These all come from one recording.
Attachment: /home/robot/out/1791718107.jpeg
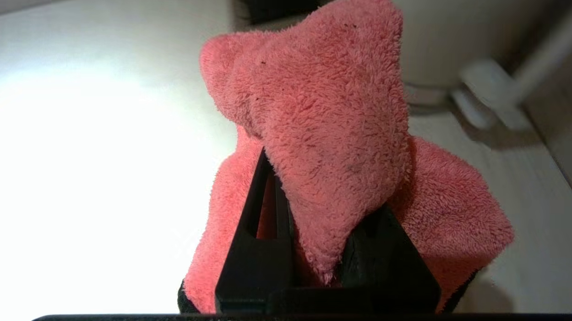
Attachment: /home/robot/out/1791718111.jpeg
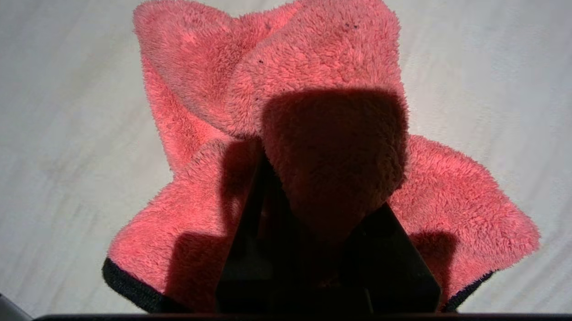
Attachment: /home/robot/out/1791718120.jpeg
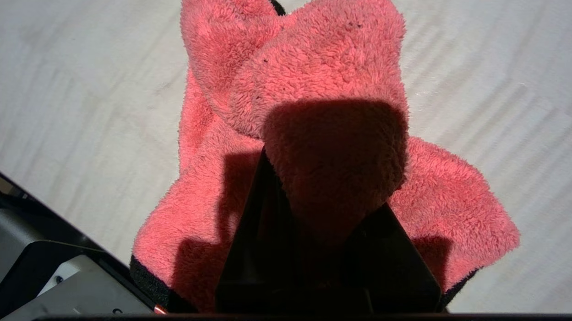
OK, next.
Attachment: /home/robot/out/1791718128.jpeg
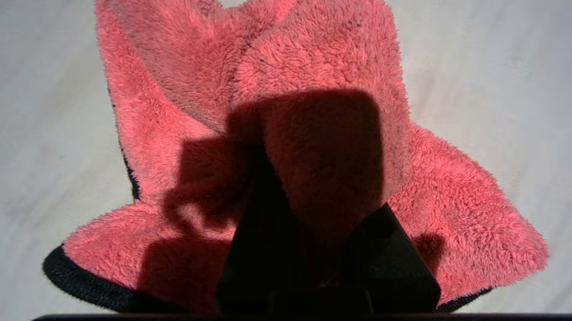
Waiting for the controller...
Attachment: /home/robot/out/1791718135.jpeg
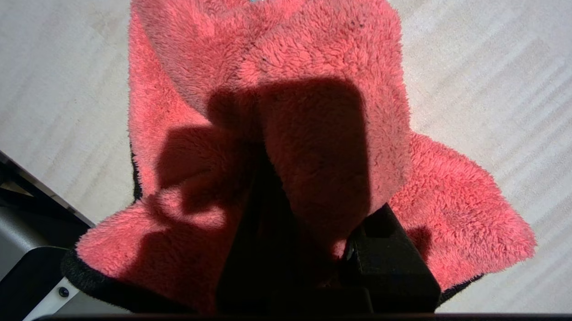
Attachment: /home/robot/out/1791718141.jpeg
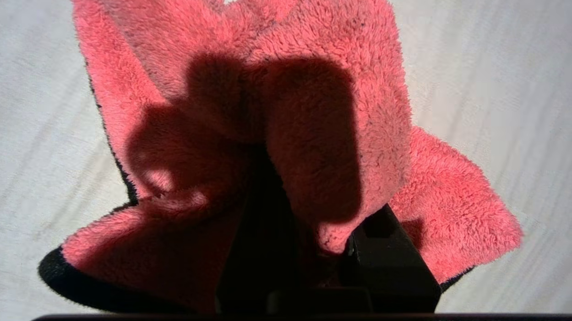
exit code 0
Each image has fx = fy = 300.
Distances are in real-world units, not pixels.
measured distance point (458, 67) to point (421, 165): 6.7 centimetres
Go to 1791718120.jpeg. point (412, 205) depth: 11.5 centimetres
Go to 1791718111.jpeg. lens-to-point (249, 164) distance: 12.1 centimetres
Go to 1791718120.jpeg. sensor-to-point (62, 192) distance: 17.4 centimetres
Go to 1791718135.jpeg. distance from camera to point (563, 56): 13.3 centimetres
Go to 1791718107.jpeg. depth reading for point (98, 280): 28.0 centimetres
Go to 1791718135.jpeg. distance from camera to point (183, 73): 10.6 centimetres
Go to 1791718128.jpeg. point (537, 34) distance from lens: 16.0 centimetres
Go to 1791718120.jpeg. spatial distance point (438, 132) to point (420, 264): 10.1 centimetres
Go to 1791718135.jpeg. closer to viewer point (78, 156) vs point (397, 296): point (397, 296)
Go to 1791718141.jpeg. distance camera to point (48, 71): 12.4 centimetres
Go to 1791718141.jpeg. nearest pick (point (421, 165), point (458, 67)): point (421, 165)
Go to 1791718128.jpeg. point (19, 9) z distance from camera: 15.5 centimetres
